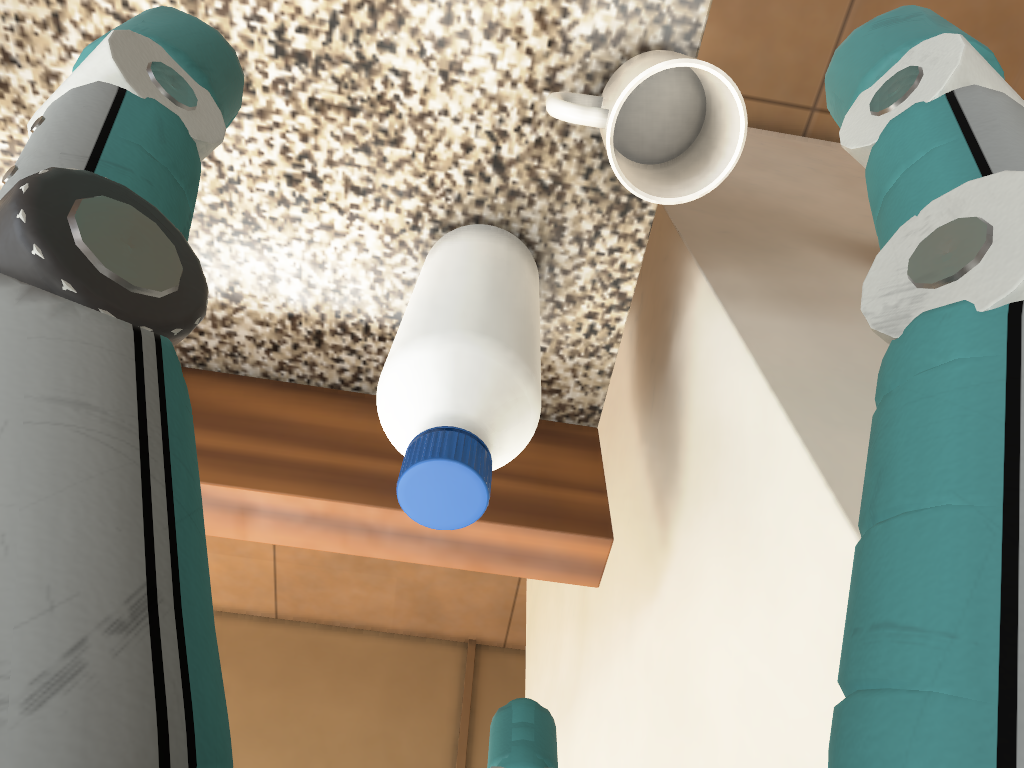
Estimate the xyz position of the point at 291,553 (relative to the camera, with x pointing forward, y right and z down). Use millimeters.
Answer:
(1925, -626, 481)

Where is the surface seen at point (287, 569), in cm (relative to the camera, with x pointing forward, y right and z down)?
(195.8, -64.8, 53.5)

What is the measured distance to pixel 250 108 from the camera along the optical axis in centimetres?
46.8

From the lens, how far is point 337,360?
22.37 inches

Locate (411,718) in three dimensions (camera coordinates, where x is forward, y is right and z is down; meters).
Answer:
(1.859, -0.275, 0.917)

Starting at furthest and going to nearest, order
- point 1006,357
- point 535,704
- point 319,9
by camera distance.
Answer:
point 319,9 → point 535,704 → point 1006,357

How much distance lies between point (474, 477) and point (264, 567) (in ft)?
6.116

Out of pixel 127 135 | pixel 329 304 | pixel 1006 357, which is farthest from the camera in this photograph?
pixel 329 304

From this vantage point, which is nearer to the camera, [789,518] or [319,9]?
[789,518]

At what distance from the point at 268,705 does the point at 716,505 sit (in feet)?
5.858

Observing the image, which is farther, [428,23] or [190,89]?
[428,23]

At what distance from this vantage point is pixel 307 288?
0.536 metres

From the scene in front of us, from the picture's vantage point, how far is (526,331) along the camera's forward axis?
38.7cm

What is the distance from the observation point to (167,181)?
7.2cm

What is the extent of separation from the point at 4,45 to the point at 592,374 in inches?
18.70

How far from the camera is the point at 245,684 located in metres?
1.867

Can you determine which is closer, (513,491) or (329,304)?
(513,491)

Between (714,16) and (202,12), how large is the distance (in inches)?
41.35

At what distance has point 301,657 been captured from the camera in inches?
77.35

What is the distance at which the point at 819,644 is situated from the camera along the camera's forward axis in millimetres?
292

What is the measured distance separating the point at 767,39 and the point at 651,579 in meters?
1.104

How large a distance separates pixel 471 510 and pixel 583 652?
1.678 feet

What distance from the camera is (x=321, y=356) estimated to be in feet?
1.859
